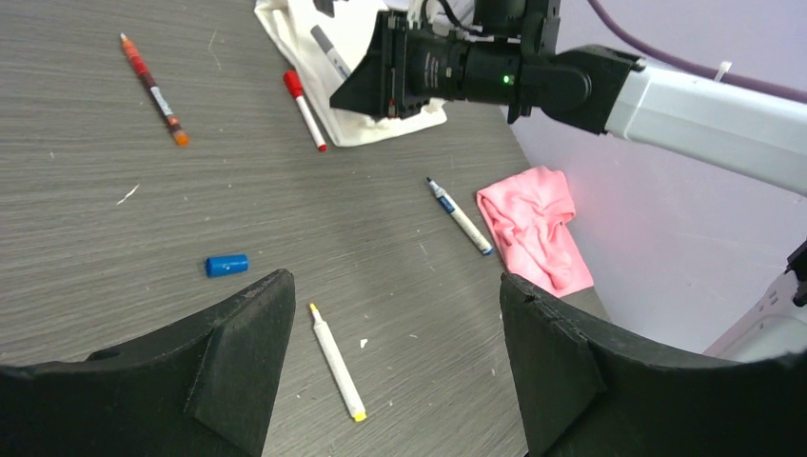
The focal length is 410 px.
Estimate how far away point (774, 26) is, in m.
0.562
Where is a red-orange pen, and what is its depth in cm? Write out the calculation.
Position in the image: (180, 137)
Opposite edges: (121, 35), (185, 145)
Apparent size = √((185 - 121)² + (145 - 35)²) = 127 px
Physical size ≈ 12.1 cm
Distance from the camera = focal length × physical size / apparent size = 410 × 12.1 / 127 = 39.1 cm
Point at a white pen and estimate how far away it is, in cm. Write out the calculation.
Position in the image: (449, 205)
Opposite edges: (426, 178), (490, 254)
Apparent size = √((490 - 426)² + (254 - 178)²) = 99 px
Physical size ≈ 13.8 cm
Distance from the camera = focal length × physical size / apparent size = 410 × 13.8 / 99 = 57.2 cm
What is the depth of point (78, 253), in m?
0.291
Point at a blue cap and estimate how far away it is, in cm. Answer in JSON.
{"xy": [223, 266], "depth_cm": 33.6}
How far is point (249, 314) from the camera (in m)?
0.105
